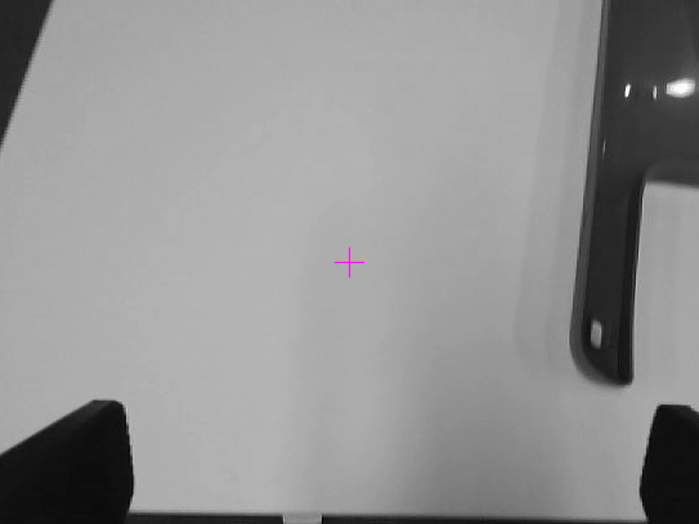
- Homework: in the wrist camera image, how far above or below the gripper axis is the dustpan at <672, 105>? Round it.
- Go 3 cm up.
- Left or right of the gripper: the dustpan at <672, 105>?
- I'd say right.
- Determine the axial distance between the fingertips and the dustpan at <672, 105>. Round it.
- About 32 cm, forward only.
